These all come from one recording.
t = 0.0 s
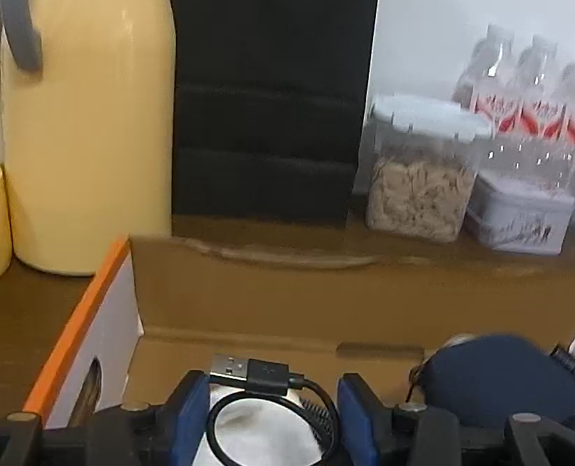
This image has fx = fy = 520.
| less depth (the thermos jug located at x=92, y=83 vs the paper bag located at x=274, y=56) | The thermos jug |
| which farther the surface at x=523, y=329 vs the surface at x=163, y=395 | The surface at x=523, y=329 |
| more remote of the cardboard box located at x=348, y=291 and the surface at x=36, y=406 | The cardboard box located at x=348, y=291 |
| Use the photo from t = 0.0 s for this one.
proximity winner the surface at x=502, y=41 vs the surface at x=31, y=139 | The surface at x=31, y=139 |
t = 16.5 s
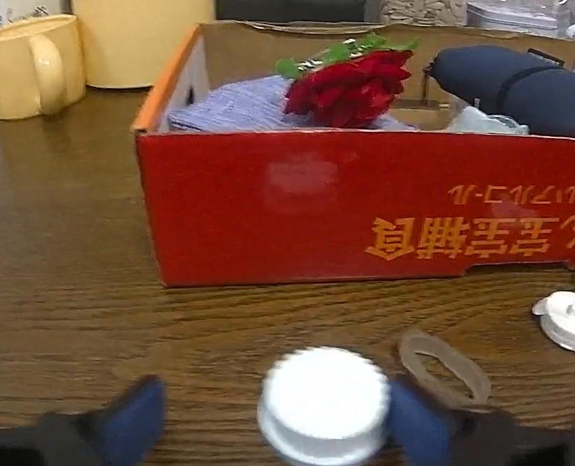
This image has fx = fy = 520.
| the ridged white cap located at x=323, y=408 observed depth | 6 in |
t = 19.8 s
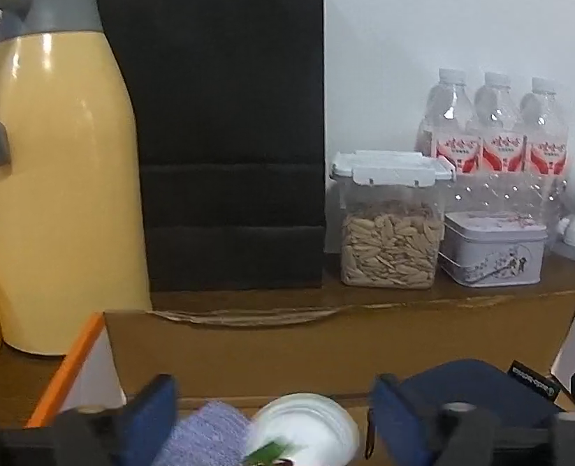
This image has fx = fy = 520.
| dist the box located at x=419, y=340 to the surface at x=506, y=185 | 13 in |
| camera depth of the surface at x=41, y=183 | 14 in |
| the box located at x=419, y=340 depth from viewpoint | 13 in |
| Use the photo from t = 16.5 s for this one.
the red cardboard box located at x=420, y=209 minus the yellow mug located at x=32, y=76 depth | -7 in |
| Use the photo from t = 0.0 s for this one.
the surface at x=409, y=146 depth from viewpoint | 19 in |
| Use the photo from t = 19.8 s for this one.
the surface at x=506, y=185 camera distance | 23 in |
